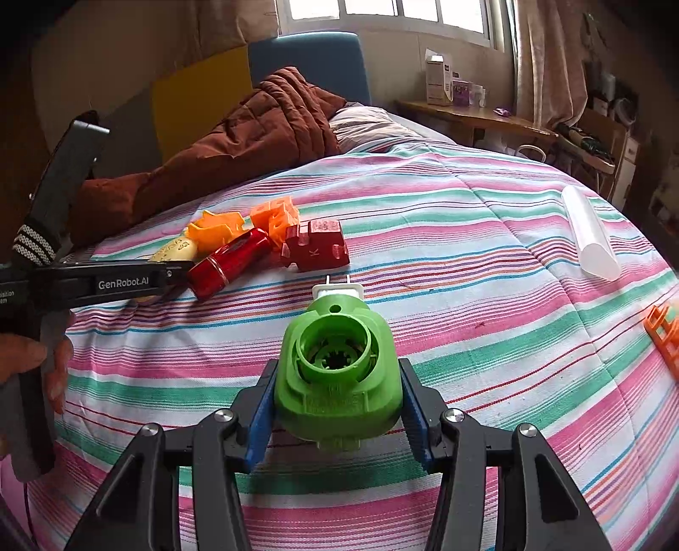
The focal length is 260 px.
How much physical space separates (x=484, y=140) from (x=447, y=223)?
79.5 cm

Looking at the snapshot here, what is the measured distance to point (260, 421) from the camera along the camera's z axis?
78 millimetres

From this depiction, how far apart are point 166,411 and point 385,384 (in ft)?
0.397

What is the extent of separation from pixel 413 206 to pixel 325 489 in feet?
0.761

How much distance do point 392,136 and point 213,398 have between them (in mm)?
455

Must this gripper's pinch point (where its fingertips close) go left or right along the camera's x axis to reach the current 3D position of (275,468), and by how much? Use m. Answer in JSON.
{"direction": "left", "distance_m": 0.028}

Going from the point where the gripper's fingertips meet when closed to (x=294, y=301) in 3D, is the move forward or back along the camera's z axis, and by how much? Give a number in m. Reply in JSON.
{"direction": "forward", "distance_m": 0.036}

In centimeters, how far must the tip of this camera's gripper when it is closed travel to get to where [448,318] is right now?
6.9

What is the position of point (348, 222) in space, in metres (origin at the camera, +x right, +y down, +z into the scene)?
(0.009, -0.064, 0.221)

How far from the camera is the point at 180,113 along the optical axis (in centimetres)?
59.3

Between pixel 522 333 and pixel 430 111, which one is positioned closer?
pixel 522 333

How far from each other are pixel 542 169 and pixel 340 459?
508mm

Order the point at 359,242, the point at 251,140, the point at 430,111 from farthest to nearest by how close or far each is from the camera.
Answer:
the point at 430,111
the point at 251,140
the point at 359,242

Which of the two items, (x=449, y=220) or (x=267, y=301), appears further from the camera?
(x=449, y=220)

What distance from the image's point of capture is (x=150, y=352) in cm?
14.3

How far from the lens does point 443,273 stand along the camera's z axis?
0.550 feet

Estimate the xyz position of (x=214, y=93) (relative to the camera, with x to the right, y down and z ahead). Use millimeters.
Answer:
(-396, -659, 580)

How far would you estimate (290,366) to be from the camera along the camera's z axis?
94 millimetres

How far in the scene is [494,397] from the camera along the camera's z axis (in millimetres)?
104

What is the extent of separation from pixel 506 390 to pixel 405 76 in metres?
1.281

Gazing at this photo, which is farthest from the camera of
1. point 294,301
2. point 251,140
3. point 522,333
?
point 251,140

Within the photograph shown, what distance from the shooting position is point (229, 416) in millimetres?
74

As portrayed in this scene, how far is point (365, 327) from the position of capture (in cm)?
9.5

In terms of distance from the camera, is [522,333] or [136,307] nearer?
[522,333]

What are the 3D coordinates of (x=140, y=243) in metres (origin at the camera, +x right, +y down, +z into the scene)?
(-0.248, -0.067, 0.255)

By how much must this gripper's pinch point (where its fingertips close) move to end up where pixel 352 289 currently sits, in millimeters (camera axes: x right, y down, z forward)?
(7, -40, 8)

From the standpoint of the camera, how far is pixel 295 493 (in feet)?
0.281
